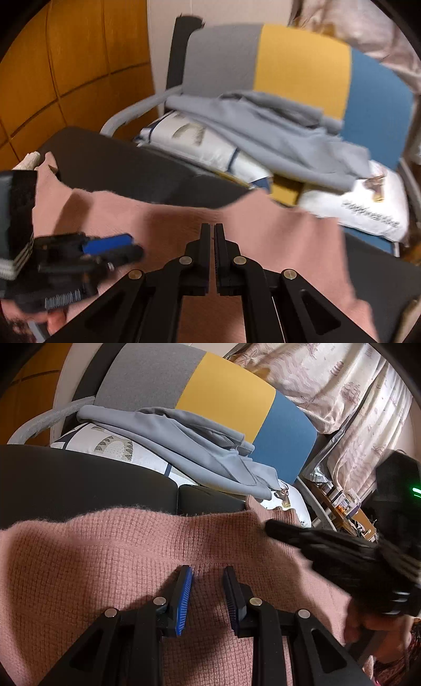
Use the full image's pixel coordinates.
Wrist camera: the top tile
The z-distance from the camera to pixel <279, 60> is 43.3 centimetres.
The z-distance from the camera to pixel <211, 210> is 17.5 centimetres.
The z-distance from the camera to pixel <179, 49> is 63.6 centimetres.
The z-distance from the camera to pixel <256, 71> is 50.2 centimetres.
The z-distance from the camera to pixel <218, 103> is 51.6 centimetres.
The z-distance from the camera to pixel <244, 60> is 49.8 centimetres.
